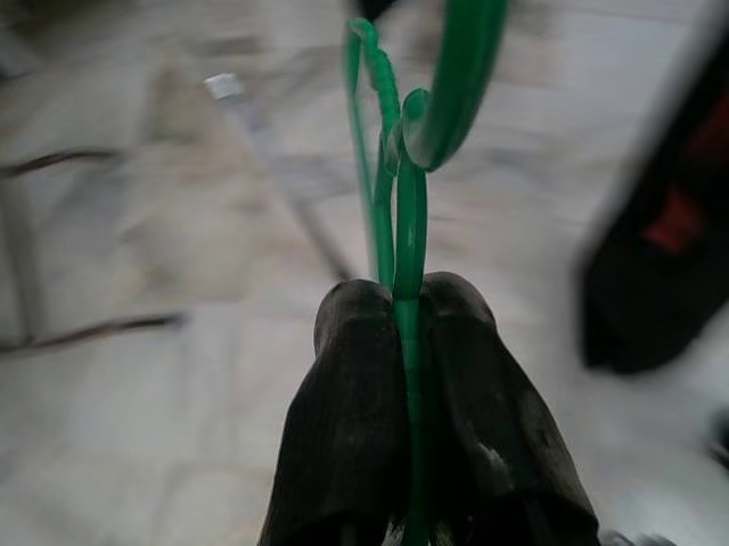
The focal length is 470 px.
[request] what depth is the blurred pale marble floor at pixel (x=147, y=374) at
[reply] 0.828 m
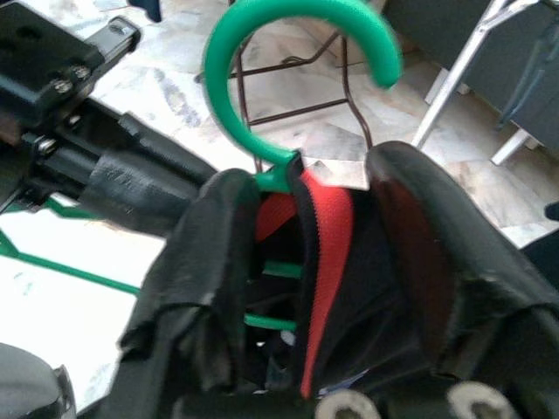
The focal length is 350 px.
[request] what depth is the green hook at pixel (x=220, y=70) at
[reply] 0.079 m
